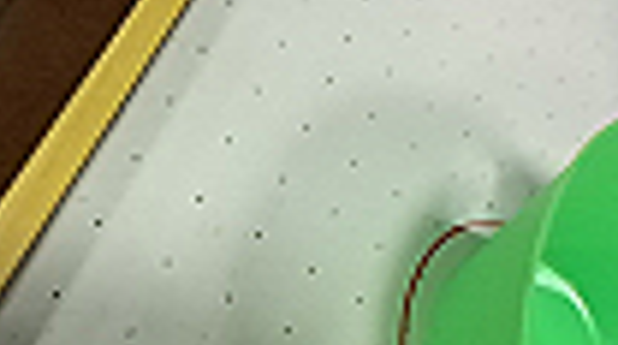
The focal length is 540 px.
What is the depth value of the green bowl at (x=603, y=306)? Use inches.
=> About 10.5 inches from the camera.
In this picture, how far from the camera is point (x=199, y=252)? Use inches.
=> Its depth is about 7.0 inches.
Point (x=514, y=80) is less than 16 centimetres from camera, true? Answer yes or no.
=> no
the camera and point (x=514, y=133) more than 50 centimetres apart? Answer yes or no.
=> no
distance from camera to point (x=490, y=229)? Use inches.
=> 10.1 inches from the camera.
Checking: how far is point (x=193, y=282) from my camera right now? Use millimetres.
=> Roughly 173 millimetres.
